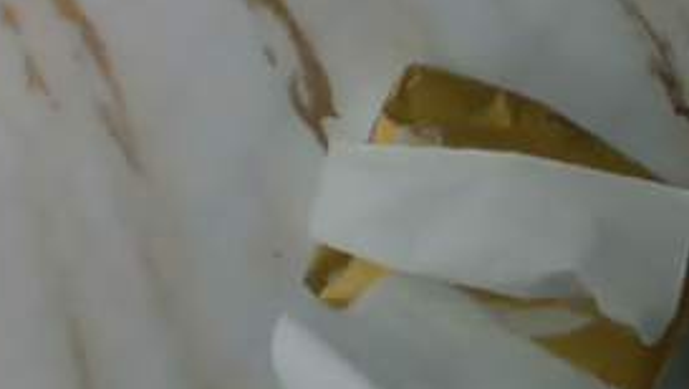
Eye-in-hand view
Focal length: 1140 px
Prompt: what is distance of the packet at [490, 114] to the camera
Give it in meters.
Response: 0.387

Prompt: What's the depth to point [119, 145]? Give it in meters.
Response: 0.456

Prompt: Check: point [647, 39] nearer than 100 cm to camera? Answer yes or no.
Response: Yes

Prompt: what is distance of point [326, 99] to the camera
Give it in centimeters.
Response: 43.8

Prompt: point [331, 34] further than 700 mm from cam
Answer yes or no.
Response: No

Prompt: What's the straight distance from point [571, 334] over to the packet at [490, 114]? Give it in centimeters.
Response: 7.9

